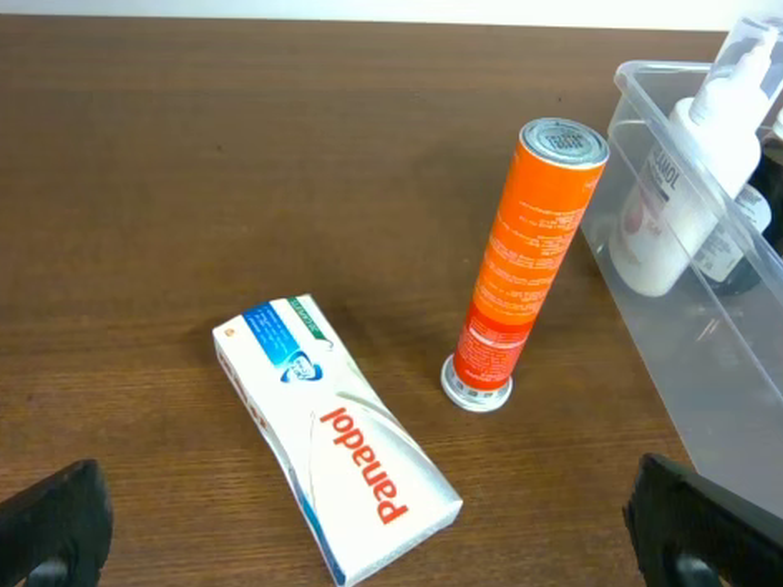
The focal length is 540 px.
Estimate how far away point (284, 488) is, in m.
0.226
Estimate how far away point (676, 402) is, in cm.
26.5
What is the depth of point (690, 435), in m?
0.255
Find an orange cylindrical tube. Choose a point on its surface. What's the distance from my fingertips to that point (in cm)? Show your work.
Where the fingertips would meet: pixel (369, 487), depth ≈ 9.5 cm
Orange cylindrical tube: pixel (563, 151), depth ≈ 16.0 cm
Ahead = object depth - fingertip depth = 16.0 - 9.5 = 6.5 cm
Right of the fingertips ≈ 5.7 cm
Down from the fingertips ≈ -7.7 cm
Straight-line distance = √(ahead² + right² + down²) = √(6.5² + 5.7² + (-7.7)²) = 11.6 cm
